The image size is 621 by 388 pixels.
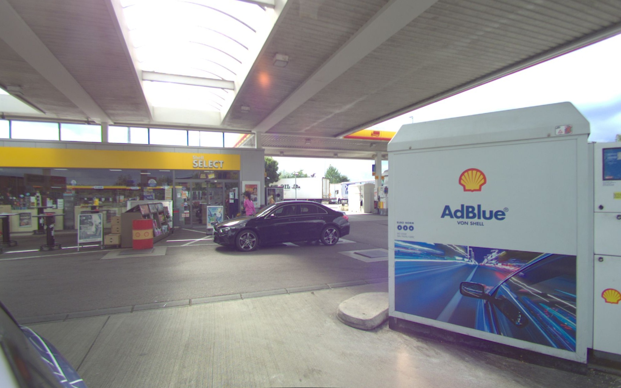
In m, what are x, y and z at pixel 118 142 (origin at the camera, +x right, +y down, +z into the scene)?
(-8.80, -2.28, 15.13)

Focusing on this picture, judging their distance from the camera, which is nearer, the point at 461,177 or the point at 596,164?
the point at 596,164

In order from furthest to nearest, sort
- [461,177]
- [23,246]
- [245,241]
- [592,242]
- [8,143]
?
[8,143] > [23,246] > [245,241] > [461,177] > [592,242]

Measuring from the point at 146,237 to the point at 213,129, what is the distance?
8.37 metres

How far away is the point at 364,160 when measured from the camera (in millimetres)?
31389

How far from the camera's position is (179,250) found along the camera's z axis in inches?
392

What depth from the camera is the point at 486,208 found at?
3089 millimetres

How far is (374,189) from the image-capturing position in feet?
90.2

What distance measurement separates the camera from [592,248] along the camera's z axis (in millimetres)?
2599

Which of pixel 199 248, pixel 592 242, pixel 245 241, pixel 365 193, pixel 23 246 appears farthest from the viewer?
pixel 365 193

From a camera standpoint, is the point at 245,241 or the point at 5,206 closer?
the point at 245,241

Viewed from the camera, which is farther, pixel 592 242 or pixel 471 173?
pixel 471 173

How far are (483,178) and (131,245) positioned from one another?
10367 millimetres

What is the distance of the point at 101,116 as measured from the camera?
13.4 metres

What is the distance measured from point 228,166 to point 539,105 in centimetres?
1507

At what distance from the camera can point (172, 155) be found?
51.5 feet

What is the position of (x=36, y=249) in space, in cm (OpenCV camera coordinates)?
(-882, 180, 1057)

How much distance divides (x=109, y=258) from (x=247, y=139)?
11818 mm

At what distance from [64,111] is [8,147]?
10.0 ft

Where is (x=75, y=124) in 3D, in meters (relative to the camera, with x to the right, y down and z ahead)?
(-10.49, -3.03, 14.69)

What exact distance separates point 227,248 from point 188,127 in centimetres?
866

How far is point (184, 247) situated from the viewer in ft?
34.5

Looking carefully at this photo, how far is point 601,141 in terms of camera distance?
8.59ft
